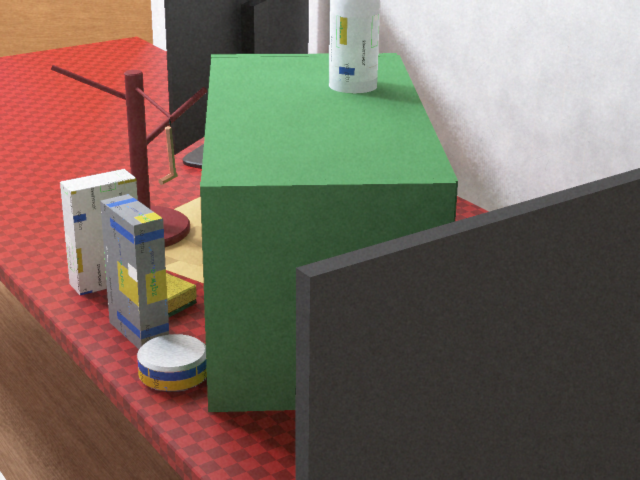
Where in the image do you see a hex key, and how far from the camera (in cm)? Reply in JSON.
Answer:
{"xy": [170, 157], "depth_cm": 152.5}

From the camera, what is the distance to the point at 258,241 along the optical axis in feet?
3.968

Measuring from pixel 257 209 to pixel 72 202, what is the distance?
0.400 m

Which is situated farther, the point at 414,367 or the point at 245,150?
the point at 245,150

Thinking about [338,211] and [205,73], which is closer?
[338,211]

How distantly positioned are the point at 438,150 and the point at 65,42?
2971 millimetres

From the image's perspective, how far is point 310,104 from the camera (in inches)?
56.37

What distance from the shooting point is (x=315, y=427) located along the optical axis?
0.942m

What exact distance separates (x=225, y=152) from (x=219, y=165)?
0.041 metres

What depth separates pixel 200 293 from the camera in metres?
1.563

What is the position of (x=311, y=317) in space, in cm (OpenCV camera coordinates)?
(-0.7, 6.2, 89.4)

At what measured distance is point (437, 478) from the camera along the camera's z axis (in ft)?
3.480

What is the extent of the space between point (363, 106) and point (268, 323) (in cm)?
33.5

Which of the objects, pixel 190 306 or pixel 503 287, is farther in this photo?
pixel 190 306

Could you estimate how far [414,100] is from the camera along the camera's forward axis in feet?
4.762

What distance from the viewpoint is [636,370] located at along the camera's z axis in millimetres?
1189

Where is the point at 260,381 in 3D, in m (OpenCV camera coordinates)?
(-0.068, 0.162, 1.284)

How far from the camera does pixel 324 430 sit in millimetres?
949
